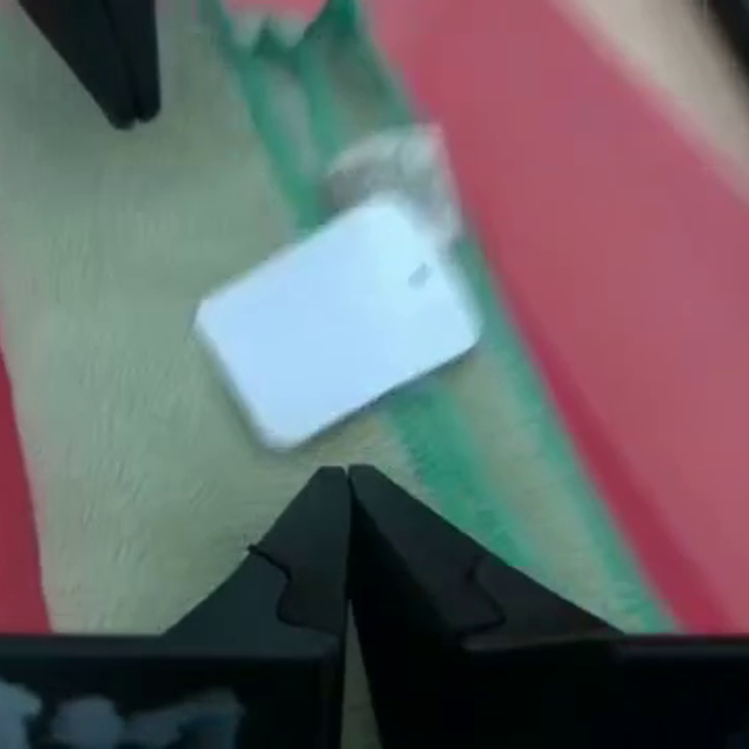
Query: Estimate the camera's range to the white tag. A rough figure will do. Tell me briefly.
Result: The white tag is at a depth of 0.12 metres.
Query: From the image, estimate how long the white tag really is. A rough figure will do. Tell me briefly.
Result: The real-world length of the white tag comes to approximately 0.05 metres.
